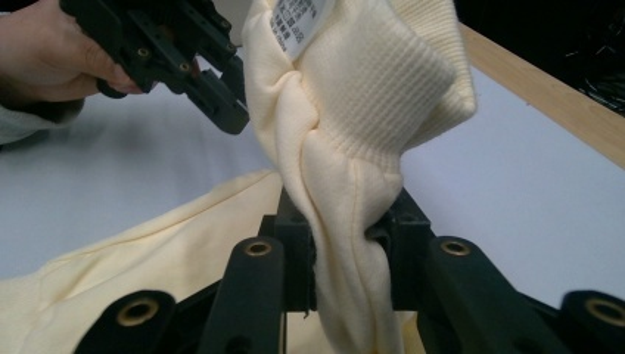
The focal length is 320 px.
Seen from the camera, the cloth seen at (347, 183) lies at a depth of 8.0 cm.
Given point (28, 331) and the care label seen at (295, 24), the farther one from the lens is point (28, 331).
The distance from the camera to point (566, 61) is 143.0 cm.
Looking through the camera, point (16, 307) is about 19.1 cm away.
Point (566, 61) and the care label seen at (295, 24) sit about 182.8 cm from each other.
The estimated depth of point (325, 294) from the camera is 8.5 cm.
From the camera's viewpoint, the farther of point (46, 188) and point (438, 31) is point (46, 188).
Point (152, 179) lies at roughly 27.2 cm from the camera.
